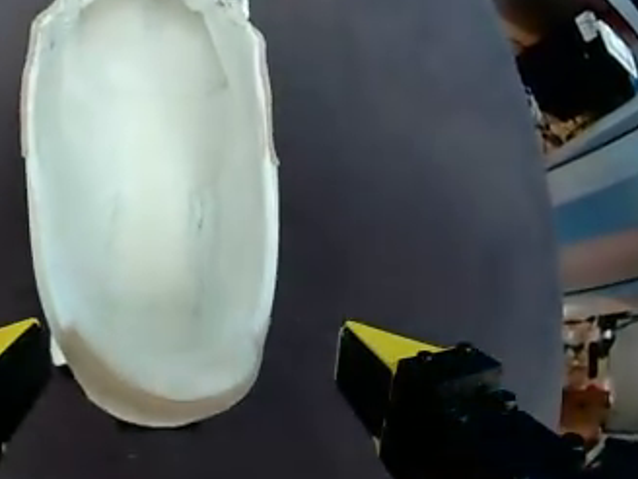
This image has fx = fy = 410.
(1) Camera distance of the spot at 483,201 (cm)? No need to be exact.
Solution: 33 centimetres
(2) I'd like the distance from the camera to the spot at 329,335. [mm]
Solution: 242 millimetres
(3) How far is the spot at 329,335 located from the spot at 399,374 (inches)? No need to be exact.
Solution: 6 inches
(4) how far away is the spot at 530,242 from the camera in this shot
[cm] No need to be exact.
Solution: 35 centimetres
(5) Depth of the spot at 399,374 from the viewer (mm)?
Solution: 81 millimetres
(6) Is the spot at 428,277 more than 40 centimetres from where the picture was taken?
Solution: no
